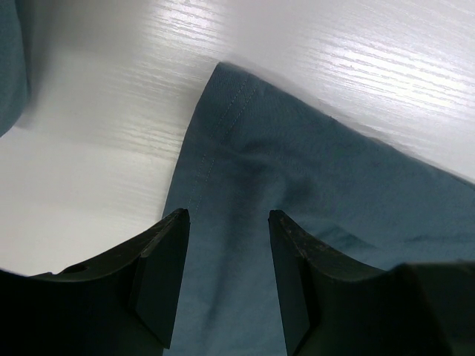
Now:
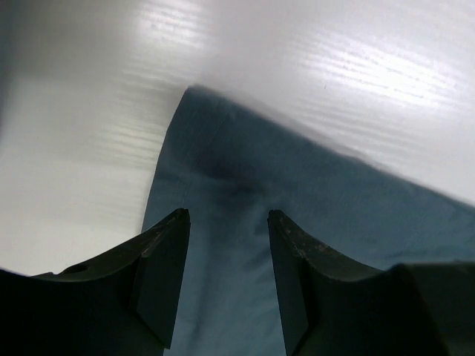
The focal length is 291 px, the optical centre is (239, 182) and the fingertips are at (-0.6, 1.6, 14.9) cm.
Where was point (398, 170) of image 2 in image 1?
[420, 152]
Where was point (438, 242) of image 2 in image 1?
[458, 228]
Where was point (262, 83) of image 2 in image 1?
[290, 60]
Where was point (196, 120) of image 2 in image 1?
[225, 95]
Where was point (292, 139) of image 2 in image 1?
[317, 117]
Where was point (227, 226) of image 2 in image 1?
[249, 204]
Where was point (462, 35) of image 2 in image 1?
out of view
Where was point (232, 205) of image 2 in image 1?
[255, 183]
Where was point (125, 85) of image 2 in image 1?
[156, 60]
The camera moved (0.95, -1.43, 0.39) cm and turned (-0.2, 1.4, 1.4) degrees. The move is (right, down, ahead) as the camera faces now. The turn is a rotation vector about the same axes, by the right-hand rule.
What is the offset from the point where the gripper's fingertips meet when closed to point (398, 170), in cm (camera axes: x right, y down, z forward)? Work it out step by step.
Same point in image 1: (420, 152)
Lens distortion: small
With the camera's turn undone = (420, 152) rotated by (0.2, -1.4, -1.4) degrees = (410, 147)
Shift in y = 147 - 170 = -23 px
Pixels from centre = 147 - 182 = -35 px
Depth = (focal length * move down - pixels from centre * move ahead) / shift = (291 * (-1.43) - (-35) * 0.39) / (-23) = (-416.13 - (-13.65)) / (-23) = -402.48 / (-23) = 17.5 cm
Right of the camera = (x - centre x) * depth / focal length = (398 - 239) * 17.5 / 291 = 9.6 cm
Down from the camera = (y - centre y) * depth / focal length = (170 - 182) * 17.5 / 291 = -0.7 cm
Offset = (right, down, depth) - fingertips = (9.6, -0.7, 17.5) - (-0.6, 1.6, 14.9) = (10.2, -2.3, 2.6) cm
Between the fingers? no
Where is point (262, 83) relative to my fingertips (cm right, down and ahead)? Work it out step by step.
Same point in image 1: (290, 60)
Lens distortion: small
With the camera's turn undone = (290, 60) rotated by (0.2, -1.4, -1.4) degrees = (280, 58)
Shift in y = 58 - 83 = -25 px
Pixels from centre = 58 - 182 = -124 px
Depth = (focal length * move down - pixels from centre * move ahead) / shift = (291 * (-1.43) - (-124) * 0.39) / (-25) = (-416.13 - (-48.36)) / (-25) = -367.77 / (-25) = 14.7 cm
Right of the camera = (x - centre x) * depth / focal length = (262 - 239) * 14.7 / 291 = 1.2 cm
Down from the camera = (y - centre y) * depth / focal length = (83 - 182) * 14.7 / 291 = -5.0 cm
Offset = (right, down, depth) - fingertips = (1.2, -5.0, 14.7) - (-0.6, 1.6, 14.9) = (1.8, -6.6, -0.2) cm
Between the fingers? no
